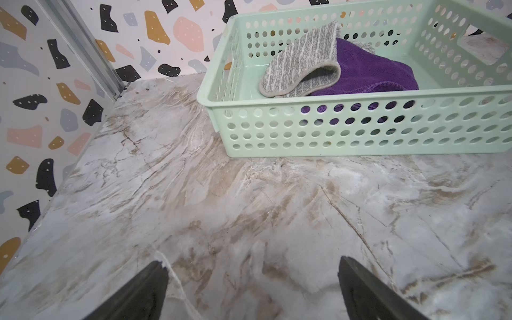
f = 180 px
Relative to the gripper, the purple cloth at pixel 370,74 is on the right.
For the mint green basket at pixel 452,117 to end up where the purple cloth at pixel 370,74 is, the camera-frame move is 3 mm left, 85 mm up and 105 mm forward.
